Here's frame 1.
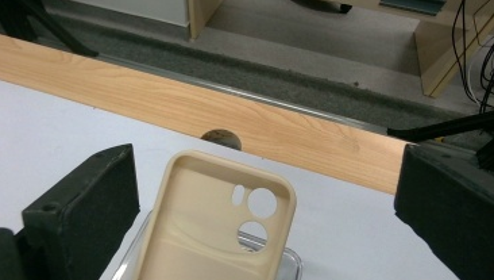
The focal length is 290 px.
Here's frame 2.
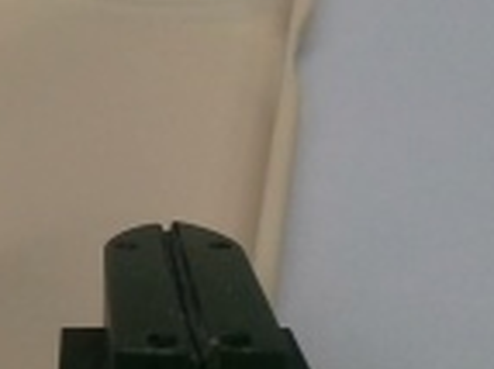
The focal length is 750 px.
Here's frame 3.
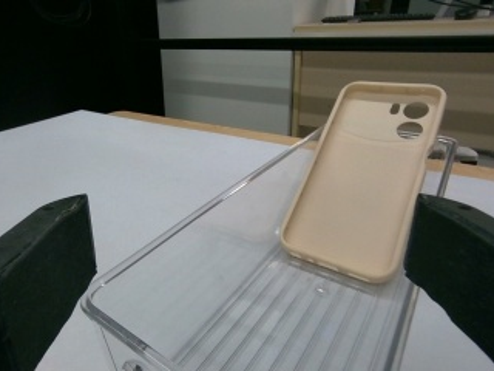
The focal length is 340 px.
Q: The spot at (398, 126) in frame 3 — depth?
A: 0.28 metres.
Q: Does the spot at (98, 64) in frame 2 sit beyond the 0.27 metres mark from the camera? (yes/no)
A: No.
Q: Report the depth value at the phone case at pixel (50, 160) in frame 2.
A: 0.14 metres.
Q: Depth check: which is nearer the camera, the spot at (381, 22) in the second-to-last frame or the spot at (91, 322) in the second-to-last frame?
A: The spot at (91, 322) in the second-to-last frame.
